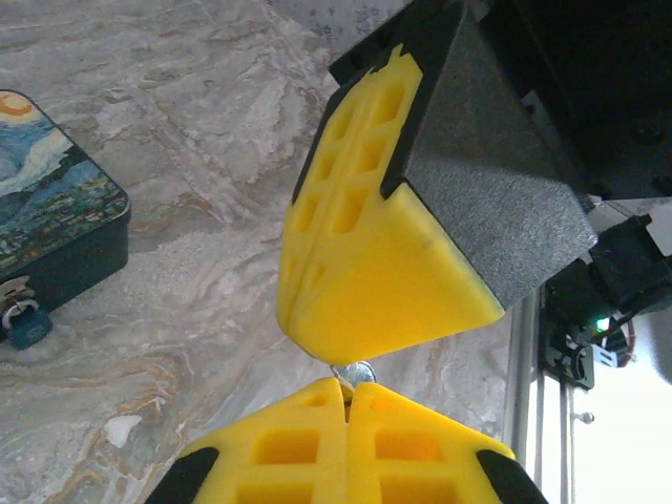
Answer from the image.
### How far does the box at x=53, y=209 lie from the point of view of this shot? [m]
0.253 metres

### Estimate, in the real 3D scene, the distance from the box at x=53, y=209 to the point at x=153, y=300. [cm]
10.1 centimetres

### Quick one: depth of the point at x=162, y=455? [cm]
27.1 centimetres

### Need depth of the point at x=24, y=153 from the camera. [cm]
26.4 centimetres

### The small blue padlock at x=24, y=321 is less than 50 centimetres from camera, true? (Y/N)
Y

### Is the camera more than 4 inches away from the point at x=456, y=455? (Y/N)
N

